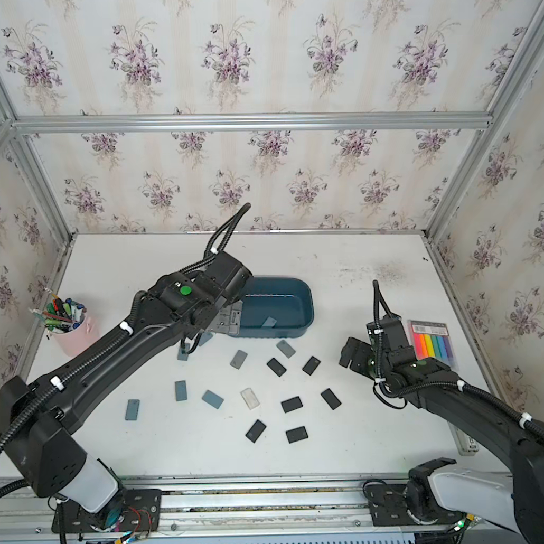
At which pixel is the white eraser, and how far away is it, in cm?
(247, 395), 88.5 cm
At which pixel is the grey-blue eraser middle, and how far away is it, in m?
(213, 400), 0.881 m
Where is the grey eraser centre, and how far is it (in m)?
(240, 356), 0.950 m
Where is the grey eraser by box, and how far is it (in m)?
(285, 349), 0.964 m
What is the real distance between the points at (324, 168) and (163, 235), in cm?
53.4
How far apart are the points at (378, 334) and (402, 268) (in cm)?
51.8
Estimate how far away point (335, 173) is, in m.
1.116
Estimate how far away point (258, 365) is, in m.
0.936
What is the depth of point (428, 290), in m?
1.097
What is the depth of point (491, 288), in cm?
101.3
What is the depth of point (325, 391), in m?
0.889
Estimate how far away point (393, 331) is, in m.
0.690
